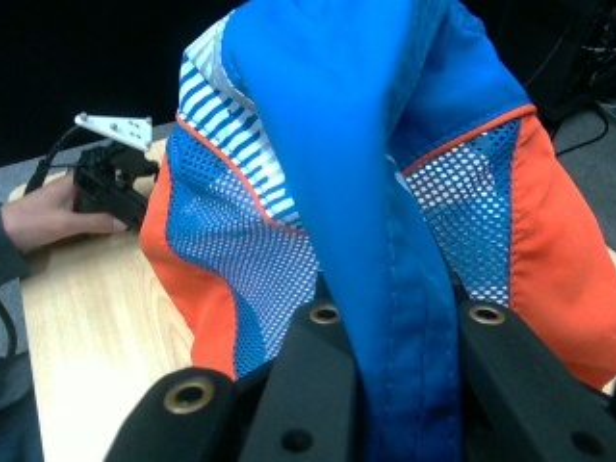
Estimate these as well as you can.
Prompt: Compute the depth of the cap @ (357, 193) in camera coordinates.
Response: approximately 2.9 inches

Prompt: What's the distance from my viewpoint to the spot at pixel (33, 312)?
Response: approximately 18.0 inches

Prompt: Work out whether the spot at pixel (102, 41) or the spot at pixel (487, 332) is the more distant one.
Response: the spot at pixel (102, 41)

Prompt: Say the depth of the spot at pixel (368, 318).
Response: approximately 2.7 inches

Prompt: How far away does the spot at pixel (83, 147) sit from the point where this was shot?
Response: approximately 60.1 inches

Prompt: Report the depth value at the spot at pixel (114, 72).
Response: approximately 55.6 inches

